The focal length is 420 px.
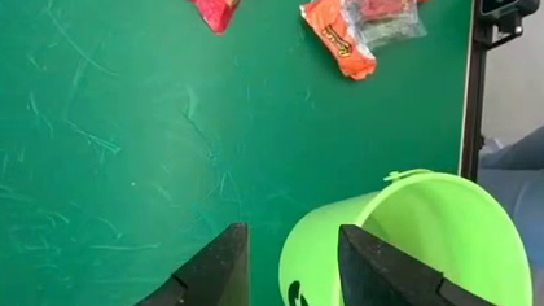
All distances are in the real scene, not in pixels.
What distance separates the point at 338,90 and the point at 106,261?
23.1cm

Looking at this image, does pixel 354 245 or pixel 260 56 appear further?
pixel 260 56

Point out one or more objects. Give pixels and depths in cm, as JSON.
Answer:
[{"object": "green bucket", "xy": [446, 227], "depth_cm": 31.1}]

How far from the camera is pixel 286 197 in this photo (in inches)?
13.38

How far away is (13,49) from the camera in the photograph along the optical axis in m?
0.276

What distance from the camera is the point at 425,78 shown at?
408 millimetres

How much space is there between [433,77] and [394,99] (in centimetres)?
5.3

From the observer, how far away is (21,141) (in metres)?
0.271

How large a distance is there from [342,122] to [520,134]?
1589 mm

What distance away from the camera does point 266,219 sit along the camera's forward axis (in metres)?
0.331

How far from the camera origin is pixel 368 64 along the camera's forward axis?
365 millimetres

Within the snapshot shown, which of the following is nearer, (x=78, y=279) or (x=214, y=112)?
(x=78, y=279)

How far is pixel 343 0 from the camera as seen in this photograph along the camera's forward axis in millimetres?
358

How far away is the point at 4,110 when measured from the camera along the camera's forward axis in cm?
26.9

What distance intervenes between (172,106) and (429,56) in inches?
10.00

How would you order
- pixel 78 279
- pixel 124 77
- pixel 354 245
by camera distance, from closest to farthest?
pixel 354 245, pixel 78 279, pixel 124 77

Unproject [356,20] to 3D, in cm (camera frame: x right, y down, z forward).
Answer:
(7.2, -11.3, 36.5)

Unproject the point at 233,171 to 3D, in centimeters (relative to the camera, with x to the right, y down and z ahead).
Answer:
(-3.0, 1.5, 32.5)
